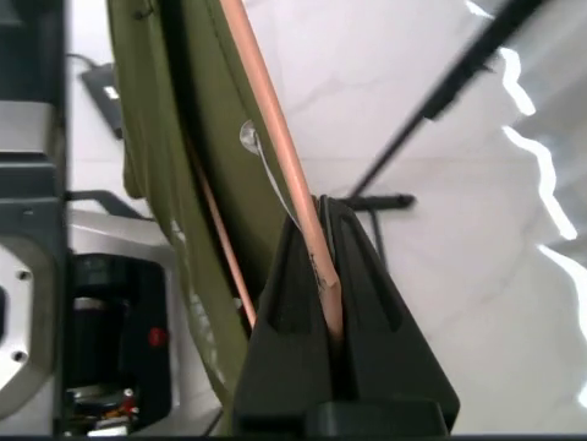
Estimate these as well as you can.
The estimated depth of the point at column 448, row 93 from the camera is 642 millimetres.
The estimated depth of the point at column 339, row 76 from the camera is 1281 millimetres.
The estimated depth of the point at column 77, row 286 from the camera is 745 millimetres.
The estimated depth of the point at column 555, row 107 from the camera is 1161 millimetres.
